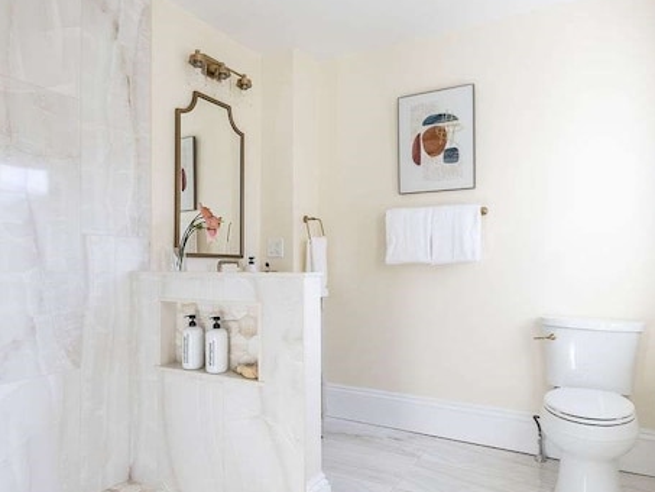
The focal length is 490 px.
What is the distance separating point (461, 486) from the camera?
2.16 meters

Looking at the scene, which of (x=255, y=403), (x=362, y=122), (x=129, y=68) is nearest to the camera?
(x=255, y=403)

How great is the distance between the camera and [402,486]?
2.14 metres

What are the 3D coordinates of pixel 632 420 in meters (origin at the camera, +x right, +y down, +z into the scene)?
(1.14, 0.66, 1.88)

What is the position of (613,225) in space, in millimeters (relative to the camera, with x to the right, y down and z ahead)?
(1347, -95, 2404)

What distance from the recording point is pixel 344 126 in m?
3.12

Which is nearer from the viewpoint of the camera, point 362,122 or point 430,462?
point 430,462

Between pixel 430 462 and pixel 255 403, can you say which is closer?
pixel 255 403

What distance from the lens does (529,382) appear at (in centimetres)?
256

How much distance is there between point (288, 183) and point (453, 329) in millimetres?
1260

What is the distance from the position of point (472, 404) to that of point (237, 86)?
219cm

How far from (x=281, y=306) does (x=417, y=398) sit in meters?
1.42

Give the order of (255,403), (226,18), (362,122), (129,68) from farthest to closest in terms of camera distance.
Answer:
1. (362,122)
2. (226,18)
3. (129,68)
4. (255,403)

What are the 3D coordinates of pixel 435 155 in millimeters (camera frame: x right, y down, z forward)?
(600, -501, 2799)

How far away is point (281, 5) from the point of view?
248cm

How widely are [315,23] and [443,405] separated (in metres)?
2.20

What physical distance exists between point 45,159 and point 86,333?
70 centimetres

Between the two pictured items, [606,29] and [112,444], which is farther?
[606,29]

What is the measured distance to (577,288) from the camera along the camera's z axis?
2461 millimetres

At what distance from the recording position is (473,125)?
8.92 feet

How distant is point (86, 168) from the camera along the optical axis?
197 cm

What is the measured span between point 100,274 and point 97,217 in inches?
9.3

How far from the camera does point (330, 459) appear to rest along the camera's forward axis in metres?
2.41
